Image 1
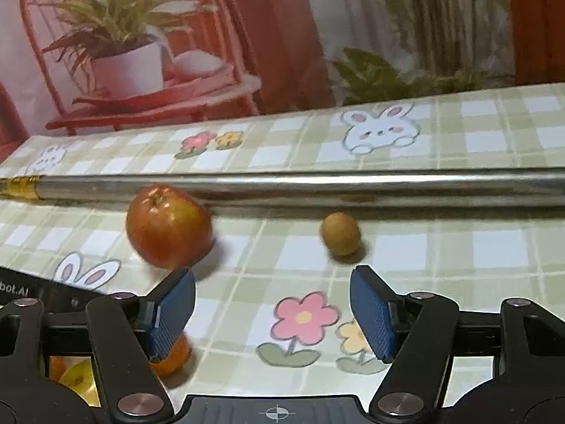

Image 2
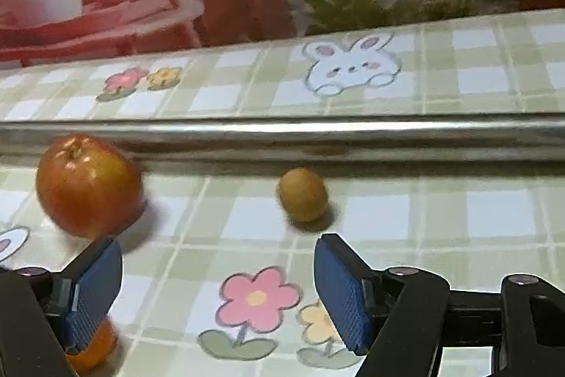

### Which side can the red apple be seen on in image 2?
left

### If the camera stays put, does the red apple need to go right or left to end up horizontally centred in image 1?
right

